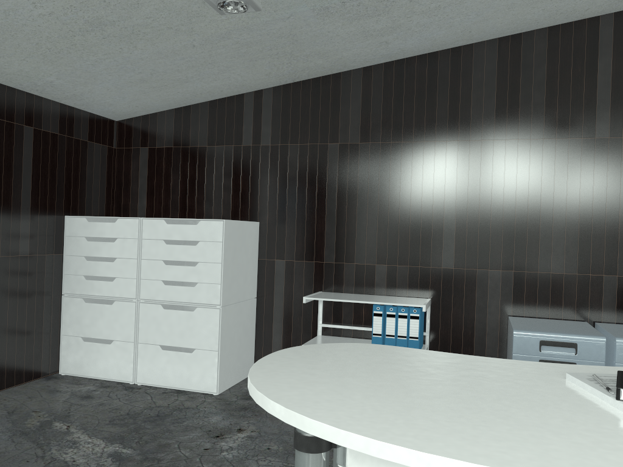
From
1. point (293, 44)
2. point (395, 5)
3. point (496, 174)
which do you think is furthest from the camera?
point (496, 174)

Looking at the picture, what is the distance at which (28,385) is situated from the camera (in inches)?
145

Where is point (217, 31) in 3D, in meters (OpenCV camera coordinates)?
(-0.54, -1.15, 3.07)

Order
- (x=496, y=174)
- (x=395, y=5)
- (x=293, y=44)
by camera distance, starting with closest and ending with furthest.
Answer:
(x=395, y=5) → (x=293, y=44) → (x=496, y=174)

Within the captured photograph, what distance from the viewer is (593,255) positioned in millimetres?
3439

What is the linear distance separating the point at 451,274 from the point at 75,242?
269 cm

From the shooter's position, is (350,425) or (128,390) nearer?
(350,425)

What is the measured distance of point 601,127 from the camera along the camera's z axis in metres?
3.44

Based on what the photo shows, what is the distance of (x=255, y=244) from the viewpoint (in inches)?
160

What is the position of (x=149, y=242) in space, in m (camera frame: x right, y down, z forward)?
(-1.11, 0.06, 3.72)

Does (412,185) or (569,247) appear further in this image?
(412,185)

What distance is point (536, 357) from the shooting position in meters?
3.01

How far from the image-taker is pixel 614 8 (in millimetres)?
3399

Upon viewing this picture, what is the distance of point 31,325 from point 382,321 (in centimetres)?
242

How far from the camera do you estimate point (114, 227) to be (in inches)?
150

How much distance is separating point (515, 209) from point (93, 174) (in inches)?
125

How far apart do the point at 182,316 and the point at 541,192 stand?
2.52 m

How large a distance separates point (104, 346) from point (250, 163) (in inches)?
67.2

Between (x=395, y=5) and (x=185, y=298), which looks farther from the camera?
(x=185, y=298)

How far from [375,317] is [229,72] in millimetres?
1943

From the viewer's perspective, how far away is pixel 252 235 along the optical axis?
13.1 feet

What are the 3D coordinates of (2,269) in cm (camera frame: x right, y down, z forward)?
(-200, 23, 349)

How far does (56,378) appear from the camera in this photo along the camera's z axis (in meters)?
3.87
